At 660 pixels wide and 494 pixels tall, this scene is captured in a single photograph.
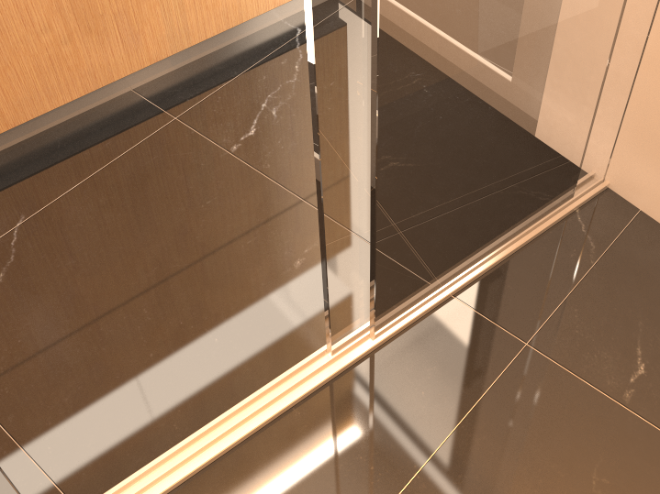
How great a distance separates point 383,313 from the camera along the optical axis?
78.5 inches

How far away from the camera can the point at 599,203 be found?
2341 mm

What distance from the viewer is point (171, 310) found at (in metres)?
2.15

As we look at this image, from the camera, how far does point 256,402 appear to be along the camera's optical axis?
1.96 metres

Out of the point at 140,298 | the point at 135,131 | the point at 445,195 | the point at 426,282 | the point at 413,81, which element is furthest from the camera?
the point at 135,131

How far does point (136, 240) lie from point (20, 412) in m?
0.57

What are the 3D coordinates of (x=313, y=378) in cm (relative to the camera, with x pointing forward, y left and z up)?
(200, 4, -32)

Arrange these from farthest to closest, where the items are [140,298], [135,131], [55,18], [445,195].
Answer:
[135,131] > [55,18] > [140,298] > [445,195]

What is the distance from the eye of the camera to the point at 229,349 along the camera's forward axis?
2.07m

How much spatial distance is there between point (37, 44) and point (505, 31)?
1.44 meters

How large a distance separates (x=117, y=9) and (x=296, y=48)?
2.19 ft

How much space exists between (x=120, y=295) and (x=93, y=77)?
78 centimetres

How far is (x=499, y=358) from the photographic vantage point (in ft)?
6.64

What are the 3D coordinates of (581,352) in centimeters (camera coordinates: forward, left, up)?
(203, -62, -26)

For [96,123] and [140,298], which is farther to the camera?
[96,123]

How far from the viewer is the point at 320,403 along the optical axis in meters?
1.96

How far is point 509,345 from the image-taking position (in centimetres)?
205

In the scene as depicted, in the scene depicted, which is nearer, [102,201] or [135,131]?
[102,201]

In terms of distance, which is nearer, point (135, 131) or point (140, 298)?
point (140, 298)

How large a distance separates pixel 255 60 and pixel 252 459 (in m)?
1.48

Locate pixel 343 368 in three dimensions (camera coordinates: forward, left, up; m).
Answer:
(2.01, -0.03, -0.30)

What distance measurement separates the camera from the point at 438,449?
6.16ft

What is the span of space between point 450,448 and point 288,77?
1419mm
